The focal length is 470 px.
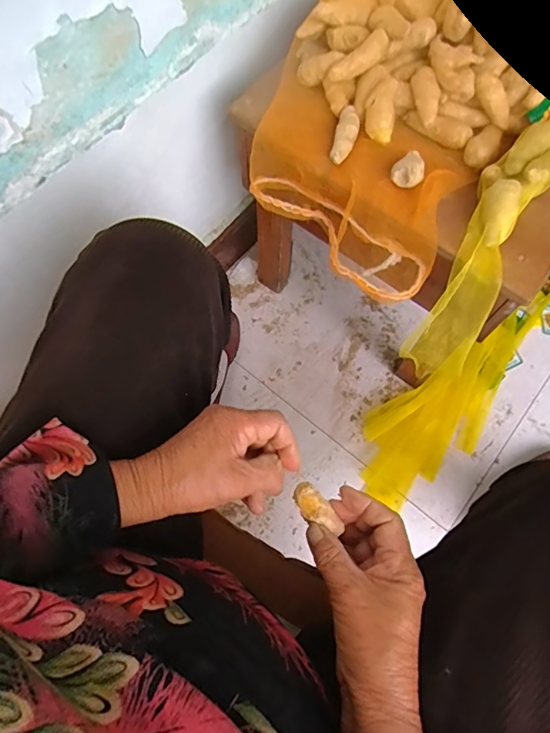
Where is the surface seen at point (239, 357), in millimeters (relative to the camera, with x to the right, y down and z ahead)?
(-66, -17, 877)

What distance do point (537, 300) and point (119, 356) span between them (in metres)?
0.829

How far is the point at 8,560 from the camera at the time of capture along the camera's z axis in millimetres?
272

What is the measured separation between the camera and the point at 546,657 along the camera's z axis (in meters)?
0.296

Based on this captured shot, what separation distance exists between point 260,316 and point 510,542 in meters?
0.641

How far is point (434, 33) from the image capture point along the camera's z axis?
519 millimetres

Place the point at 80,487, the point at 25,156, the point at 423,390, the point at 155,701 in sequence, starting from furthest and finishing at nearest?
the point at 423,390 > the point at 25,156 > the point at 80,487 > the point at 155,701

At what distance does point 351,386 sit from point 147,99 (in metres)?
0.547

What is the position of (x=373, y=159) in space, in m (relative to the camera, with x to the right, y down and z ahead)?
(0.110, -0.230, 0.522)

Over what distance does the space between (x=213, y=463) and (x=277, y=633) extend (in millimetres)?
125

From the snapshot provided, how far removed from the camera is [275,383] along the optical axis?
2.818 ft

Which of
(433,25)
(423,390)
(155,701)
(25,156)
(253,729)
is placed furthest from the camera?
(423,390)

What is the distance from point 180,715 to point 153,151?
0.581m

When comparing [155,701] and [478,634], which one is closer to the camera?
[155,701]

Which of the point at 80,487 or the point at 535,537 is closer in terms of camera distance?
the point at 80,487

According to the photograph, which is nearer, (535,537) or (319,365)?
(535,537)

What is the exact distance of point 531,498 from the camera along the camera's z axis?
36.4 cm

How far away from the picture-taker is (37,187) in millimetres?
492

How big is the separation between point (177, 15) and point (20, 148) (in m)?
0.217

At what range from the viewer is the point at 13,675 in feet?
0.535

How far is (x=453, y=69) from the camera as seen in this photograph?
19.55 inches

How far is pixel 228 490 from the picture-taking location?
32.2 cm

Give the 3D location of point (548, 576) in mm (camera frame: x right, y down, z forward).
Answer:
(184, 142, 316)
